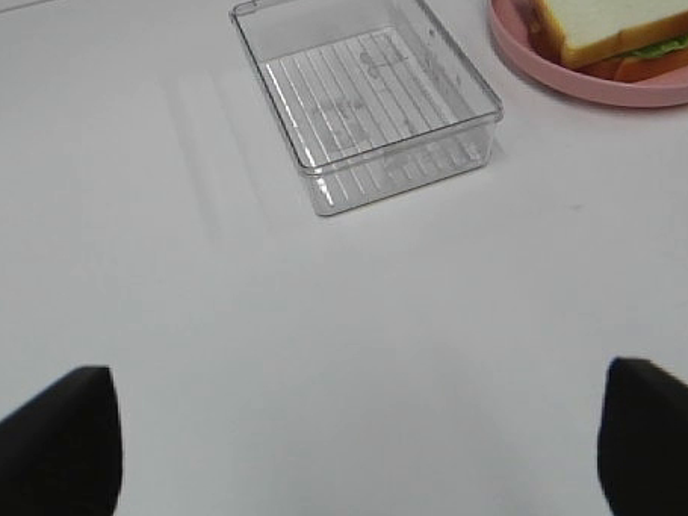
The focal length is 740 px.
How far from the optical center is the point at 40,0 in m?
0.661

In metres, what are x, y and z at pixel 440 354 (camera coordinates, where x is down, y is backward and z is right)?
(0.052, -0.407, 0.053)

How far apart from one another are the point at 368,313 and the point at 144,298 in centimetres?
13.4

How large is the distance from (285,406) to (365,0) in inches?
13.05

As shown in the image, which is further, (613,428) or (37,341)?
(37,341)

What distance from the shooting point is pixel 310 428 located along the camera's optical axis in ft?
1.271

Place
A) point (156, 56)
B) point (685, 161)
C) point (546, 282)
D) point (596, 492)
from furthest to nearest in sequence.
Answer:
point (156, 56), point (685, 161), point (546, 282), point (596, 492)

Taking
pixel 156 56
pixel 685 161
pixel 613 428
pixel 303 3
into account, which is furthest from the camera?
pixel 156 56

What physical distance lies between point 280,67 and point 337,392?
0.934ft

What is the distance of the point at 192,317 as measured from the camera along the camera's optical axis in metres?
0.437

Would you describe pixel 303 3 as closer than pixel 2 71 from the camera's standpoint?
Yes

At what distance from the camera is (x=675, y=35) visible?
1.654 feet

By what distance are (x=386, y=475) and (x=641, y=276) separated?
0.187 m

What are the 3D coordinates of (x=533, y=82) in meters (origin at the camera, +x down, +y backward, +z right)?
(-0.128, -0.538, 0.138)

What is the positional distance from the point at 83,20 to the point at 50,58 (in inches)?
2.09

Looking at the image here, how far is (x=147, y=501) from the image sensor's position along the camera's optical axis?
1.223ft

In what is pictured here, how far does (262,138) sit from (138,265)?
0.129m

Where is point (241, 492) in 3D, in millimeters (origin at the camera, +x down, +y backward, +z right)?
(113, -371, -50)

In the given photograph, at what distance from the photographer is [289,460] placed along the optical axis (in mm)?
378

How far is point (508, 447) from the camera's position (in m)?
0.372

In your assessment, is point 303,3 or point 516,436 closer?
point 516,436

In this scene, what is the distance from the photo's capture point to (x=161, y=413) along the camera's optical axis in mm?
401

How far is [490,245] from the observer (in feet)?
1.477
